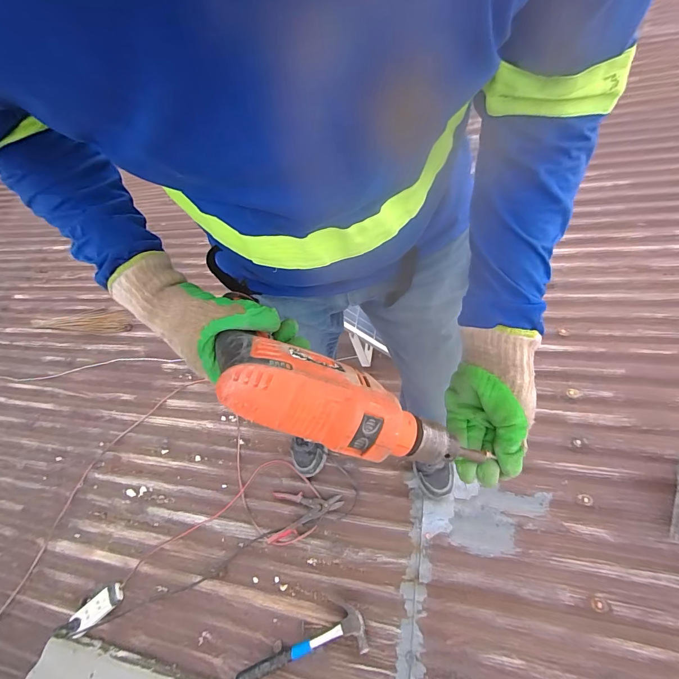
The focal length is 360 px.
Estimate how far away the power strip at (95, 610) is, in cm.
105.9
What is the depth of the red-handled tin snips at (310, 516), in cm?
108.4
